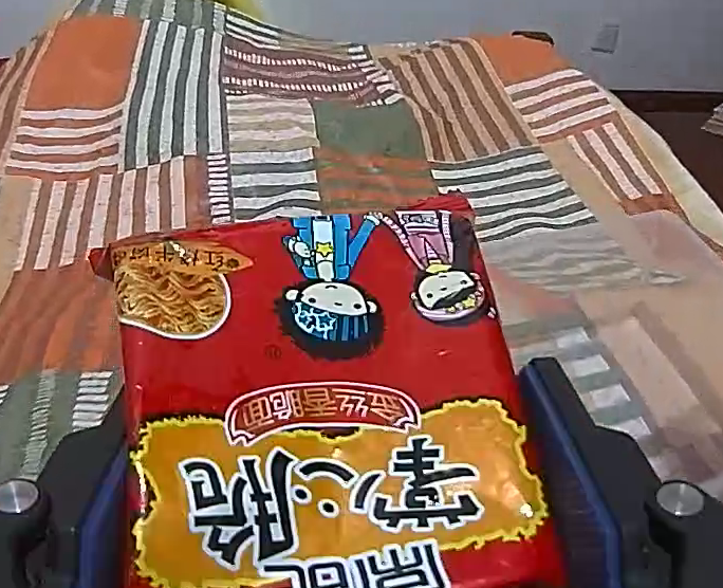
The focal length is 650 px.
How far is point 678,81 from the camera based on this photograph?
6.246ft

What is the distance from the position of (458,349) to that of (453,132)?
22.76 inches

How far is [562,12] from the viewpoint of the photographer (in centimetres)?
164.3

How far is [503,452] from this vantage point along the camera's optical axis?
9.4 cm

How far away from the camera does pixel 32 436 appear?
11.61 inches

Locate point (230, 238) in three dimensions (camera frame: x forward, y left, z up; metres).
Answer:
(0.112, 0.023, 0.009)

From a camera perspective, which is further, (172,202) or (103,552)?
(172,202)

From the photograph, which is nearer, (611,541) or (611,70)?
(611,541)

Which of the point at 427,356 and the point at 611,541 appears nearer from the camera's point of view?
the point at 611,541

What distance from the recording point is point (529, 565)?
0.083m

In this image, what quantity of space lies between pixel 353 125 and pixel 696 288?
1.199 ft

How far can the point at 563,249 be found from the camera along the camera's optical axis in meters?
0.478

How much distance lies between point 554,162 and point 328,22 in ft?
3.617

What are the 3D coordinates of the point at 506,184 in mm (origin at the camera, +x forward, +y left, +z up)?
(593, -136, 101)

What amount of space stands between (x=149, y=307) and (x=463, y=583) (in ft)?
0.210

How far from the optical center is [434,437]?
3.74 inches

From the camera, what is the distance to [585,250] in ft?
1.541
